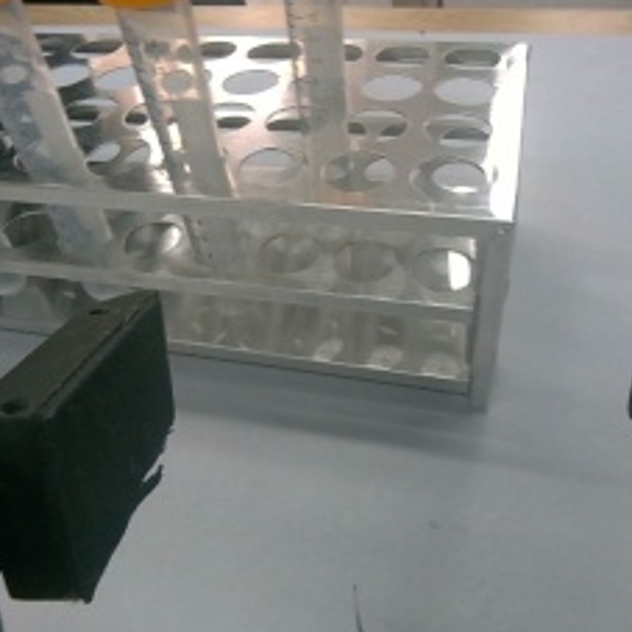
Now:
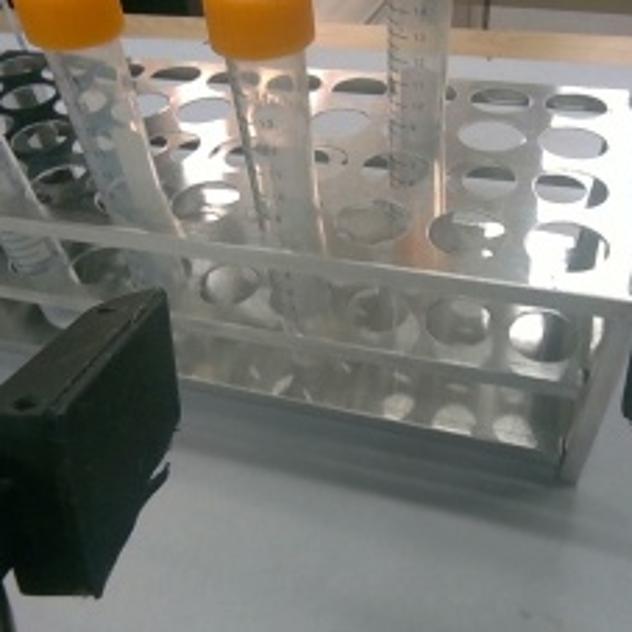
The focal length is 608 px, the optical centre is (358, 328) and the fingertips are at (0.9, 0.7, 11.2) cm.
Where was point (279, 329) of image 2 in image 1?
[202, 277]
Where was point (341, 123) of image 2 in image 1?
[254, 84]
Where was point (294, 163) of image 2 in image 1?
[196, 112]
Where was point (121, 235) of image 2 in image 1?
[41, 191]
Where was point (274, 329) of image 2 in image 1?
[197, 278]
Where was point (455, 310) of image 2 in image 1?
[363, 248]
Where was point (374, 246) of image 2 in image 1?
[281, 188]
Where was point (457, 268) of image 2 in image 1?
[357, 202]
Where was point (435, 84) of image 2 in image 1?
[333, 40]
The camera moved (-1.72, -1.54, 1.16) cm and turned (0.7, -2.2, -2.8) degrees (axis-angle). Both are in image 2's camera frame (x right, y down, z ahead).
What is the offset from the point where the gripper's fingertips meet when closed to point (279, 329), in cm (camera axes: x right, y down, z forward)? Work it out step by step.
In image 1: (202, 277)
Lens distortion: small
Without the rotation = (202, 277) rotated by (-0.7, 2.2, 2.8) degrees = (229, 278)
Disparity in y = 278 - 329 = -51 px
Pixels from centre = 278 - 328 = -50 px
Depth = (focal length · move down - pixels from centre · move ahead) / disparity = (608 · (-1.54) - (-50) · 1.16) / (-51) = (-936.32 - (-58)) / (-51) = -878.32 / (-51) = 17.2 cm
Right of the camera = (x - centre x) · depth / focal length = (279 - 358) · 17.2 / 608 = -2.2 cm
Down from the camera = (y - centre y) · depth / focal length = (329 - 328) · 17.2 / 608 = 0.0 cm
From the fingertips = (right, down, depth) - fingertips = (-2.2, 0.0, 17.2) - (0.9, 0.7, 11.2) = (-3.1, -0.7, 6.0) cm
Between the fingers? no
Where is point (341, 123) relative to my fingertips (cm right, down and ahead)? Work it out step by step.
In image 1: (254, 84)
Lens distortion: small
Without the rotation = (254, 84) rotated by (-0.7, 2.2, 2.8) degrees = (290, 90)
Disparity in x = 290 - 341 = -51 px
Pixels from centre = 290 - 358 = -68 px
Depth = (focal length · move right - pixels from centre · move ahead) / disparity = (608 · (-1.72) - (-68) · 1.16) / (-51) = (-1045.76 - (-78.88)) / (-51) = -966.88 / (-51) = 19.0 cm
Right of the camera = (x - centre x) · depth / focal length = (341 - 358) · 19.0 / 608 = -0.5 cm
Down from the camera = (y - centre y) · depth / focal length = (123 - 328) · 19.0 / 608 = -6.4 cm
From the fingertips = (right, down, depth) - fingertips = (-0.5, -6.4, 19.0) - (0.9, 0.7, 11.2) = (-1.4, -7.1, 7.8) cm
Between the fingers? no
